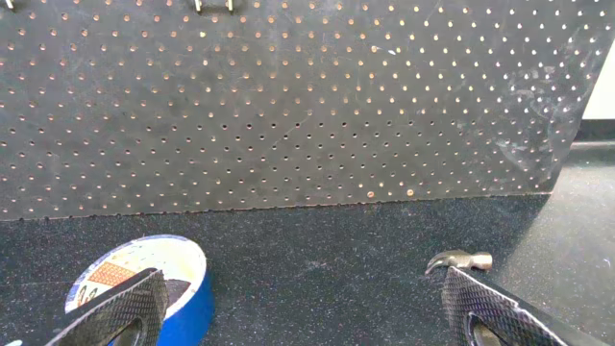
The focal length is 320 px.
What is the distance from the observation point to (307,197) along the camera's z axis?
385 mm

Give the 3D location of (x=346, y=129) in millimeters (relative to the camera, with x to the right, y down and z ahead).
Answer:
(45, -52, 349)

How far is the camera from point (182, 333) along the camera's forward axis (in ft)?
0.704

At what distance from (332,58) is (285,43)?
0.156 feet

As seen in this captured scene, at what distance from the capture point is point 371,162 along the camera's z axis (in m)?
0.372

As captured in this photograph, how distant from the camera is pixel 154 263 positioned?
0.270 metres

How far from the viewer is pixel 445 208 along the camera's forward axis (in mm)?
393

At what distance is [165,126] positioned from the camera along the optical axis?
32.8 centimetres

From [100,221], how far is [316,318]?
0.275 m

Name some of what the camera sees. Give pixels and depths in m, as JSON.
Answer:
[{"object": "tape roll", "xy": [184, 262], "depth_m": 0.271}]

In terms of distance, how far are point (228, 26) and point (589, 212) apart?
472 mm

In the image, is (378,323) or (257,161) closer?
(378,323)

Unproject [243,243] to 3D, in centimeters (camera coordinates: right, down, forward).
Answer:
(-6.5, 7.1, 33.3)

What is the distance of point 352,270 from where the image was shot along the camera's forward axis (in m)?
0.300

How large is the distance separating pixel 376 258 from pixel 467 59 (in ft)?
0.747

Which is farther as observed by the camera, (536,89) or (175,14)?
(536,89)

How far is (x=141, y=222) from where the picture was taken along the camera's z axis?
1.188 ft
